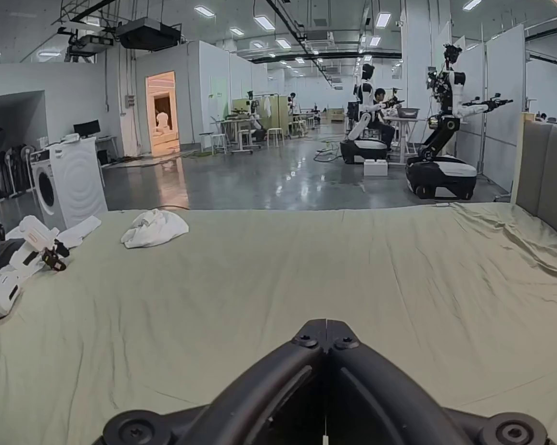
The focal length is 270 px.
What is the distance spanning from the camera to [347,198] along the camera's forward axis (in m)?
2.64

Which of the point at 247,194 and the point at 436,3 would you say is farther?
the point at 436,3

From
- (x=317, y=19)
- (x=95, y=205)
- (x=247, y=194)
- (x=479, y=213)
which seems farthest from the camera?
(x=317, y=19)

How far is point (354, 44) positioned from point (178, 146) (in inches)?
213.95

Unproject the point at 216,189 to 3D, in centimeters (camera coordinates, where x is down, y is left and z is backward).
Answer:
(-41.7, 80.4, -349.1)

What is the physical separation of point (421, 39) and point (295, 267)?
588.2 cm

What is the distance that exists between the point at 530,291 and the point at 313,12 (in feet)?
26.32

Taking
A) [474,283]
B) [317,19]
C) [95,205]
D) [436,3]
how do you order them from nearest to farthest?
[474,283] < [95,205] < [436,3] < [317,19]

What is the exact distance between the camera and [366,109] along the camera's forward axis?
3567 millimetres

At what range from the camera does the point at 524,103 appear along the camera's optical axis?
1.57 metres

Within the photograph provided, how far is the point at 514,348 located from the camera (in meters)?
0.30

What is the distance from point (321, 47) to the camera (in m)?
6.30

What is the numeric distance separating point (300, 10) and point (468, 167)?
6635mm

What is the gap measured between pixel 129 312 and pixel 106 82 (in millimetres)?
7816

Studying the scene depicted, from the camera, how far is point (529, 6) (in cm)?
327.0

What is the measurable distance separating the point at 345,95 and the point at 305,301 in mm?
6865

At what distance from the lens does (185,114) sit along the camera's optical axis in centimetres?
653.4

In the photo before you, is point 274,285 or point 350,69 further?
point 350,69

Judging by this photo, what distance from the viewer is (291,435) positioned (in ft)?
0.23

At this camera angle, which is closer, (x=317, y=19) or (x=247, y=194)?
(x=247, y=194)

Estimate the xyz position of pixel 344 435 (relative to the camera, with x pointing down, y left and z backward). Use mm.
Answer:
(72, -18, -73)

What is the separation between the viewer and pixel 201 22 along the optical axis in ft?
19.34

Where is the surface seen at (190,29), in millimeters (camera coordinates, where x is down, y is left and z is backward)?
(-5061, 2612, -5975)
